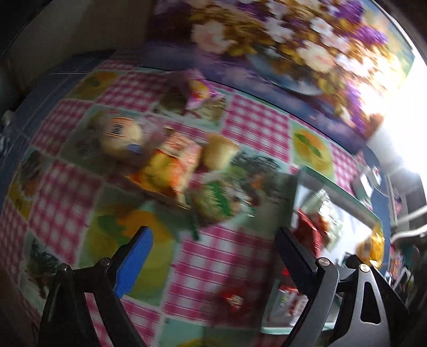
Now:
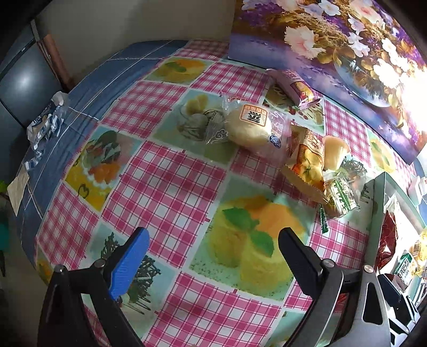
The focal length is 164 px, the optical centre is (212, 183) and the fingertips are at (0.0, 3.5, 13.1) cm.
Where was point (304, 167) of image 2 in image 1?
[145, 174]
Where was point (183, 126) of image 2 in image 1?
[80, 143]
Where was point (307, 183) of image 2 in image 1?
[150, 190]
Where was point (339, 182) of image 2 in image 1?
[217, 185]
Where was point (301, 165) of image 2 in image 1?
[143, 173]
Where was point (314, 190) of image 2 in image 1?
[164, 196]
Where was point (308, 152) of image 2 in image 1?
[158, 157]
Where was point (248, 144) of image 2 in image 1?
[115, 155]
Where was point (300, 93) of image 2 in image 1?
[191, 92]
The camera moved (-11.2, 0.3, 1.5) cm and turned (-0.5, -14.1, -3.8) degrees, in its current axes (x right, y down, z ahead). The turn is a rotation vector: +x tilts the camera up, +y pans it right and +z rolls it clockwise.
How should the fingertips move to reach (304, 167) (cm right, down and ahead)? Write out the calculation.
Match in image 1: (145, 174)
Lens distortion: too large to triangulate
Depth ≈ 13.8 cm
Right of the camera ≈ 8.7 cm
Down from the camera ≈ -1.5 cm
From the fingertips = (right, down, depth) − fingertips = (8.7, -1.5, 13.8) − (0.0, 3.5, 13.1) = (8.7, -5.0, 0.7) cm
Between the fingers? no
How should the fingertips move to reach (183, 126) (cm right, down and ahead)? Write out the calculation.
Match in image 1: (80, 143)
Lens distortion: too large to triangulate
Depth ≈ 22.0 cm
Right of the camera ≈ -4.2 cm
Down from the camera ≈ -8.0 cm
From the fingertips = (right, down, depth) − fingertips = (-4.2, -8.0, 22.0) − (0.0, 3.5, 13.1) = (-4.2, -11.5, 8.9) cm
Between the fingers? no
